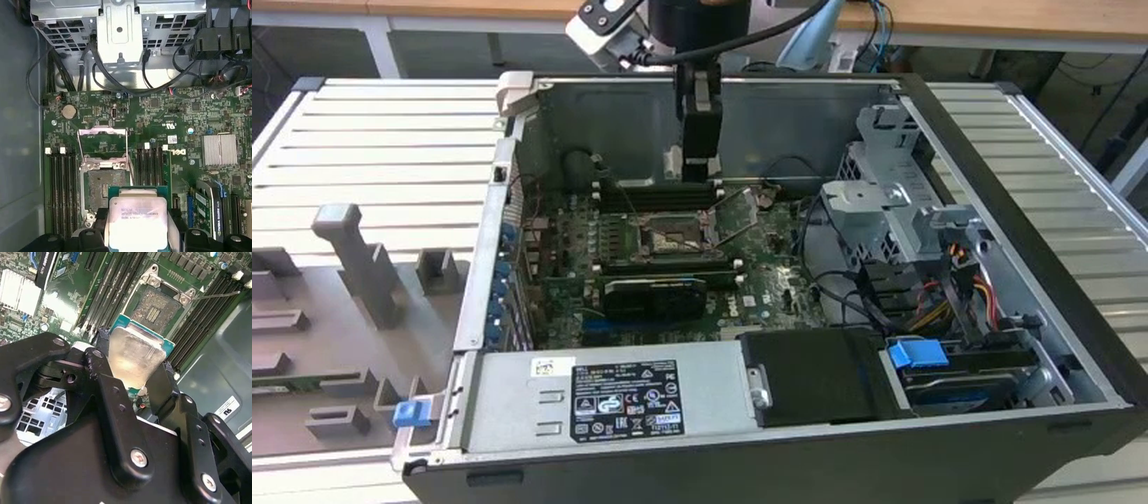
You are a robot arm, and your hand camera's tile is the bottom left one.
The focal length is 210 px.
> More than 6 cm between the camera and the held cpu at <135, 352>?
yes
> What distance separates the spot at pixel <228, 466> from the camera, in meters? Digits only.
0.098
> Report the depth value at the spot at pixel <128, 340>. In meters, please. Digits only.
0.139
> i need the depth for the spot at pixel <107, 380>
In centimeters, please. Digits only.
9.0
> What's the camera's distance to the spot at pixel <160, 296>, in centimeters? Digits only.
25.7
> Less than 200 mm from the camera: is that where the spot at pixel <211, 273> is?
no
